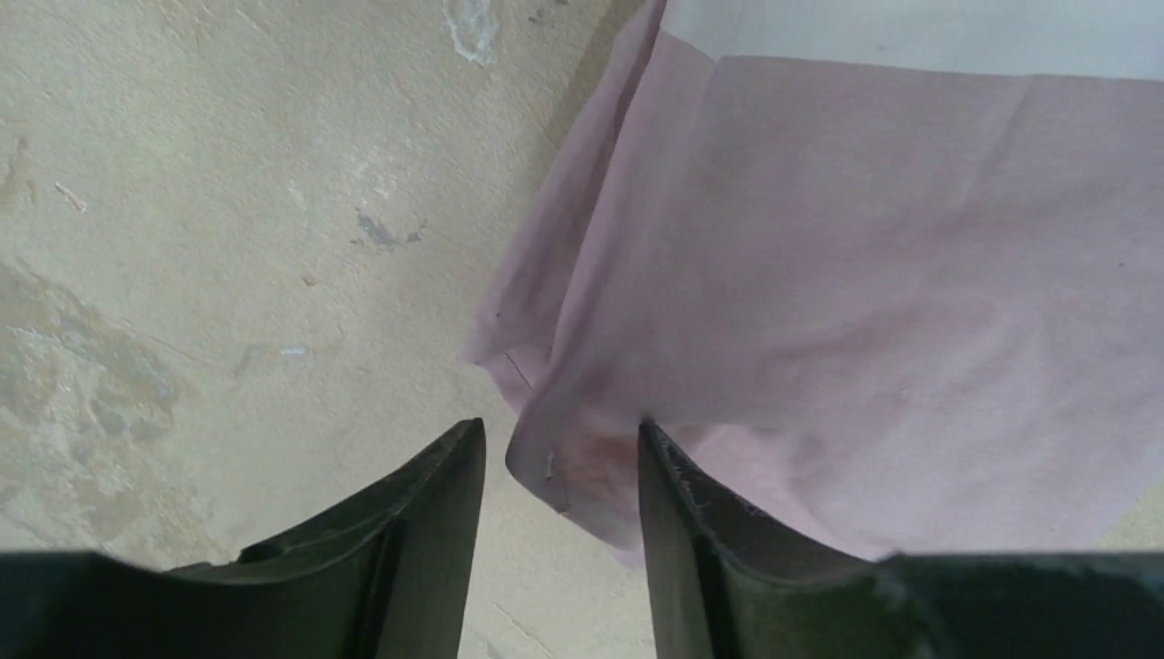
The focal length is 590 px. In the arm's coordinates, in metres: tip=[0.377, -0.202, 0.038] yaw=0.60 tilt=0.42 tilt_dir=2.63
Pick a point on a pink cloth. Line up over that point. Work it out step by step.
Pink cloth: at (831, 271)
Going straight down, the gripper lands at: (571, 403)
Gap right in the image ≈ 0.060 m
Gap up in the image ≈ 0.040 m
Image right, in the arm's axes = (cos(yaw), sin(yaw)) = (cos(0.60), sin(0.60)) = (0.825, 0.565)
Image up, in the arm's axes = (-sin(yaw), cos(yaw)) = (-0.565, 0.825)
Move = gap right × image right + gap up × image up = 0.060 × (0.825, 0.565) + 0.040 × (-0.565, 0.825) = (0.027, 0.067) m
Target = tip + move = (0.377, -0.202) + (0.027, 0.067) = (0.404, -0.135) m
Distance to move = √(0.027² + 0.067²) = 0.072 m
Lined up already (within 0.02 m)? 0.072 ≥ 0.02, so no
